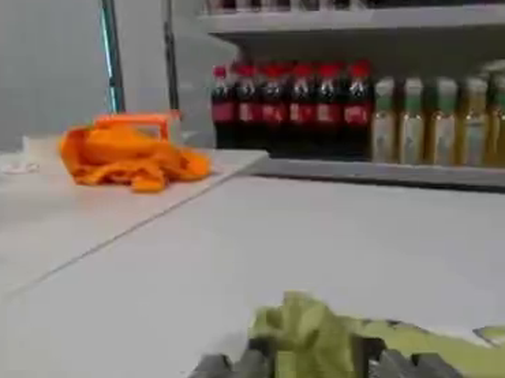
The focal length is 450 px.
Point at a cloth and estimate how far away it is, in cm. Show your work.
Pixel: (111, 154)
Endpoints: (60, 149), (209, 168)
Apparent span = √((209 − 60)² + (168 − 149)²) = 150 px
Real span ≈ 23.9 cm
Depth = focal length × real span / apparent span = 450 × 23.9 / 150 = 71.7 cm
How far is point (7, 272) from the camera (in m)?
0.389
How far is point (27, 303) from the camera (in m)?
0.336
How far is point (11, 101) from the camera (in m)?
2.050
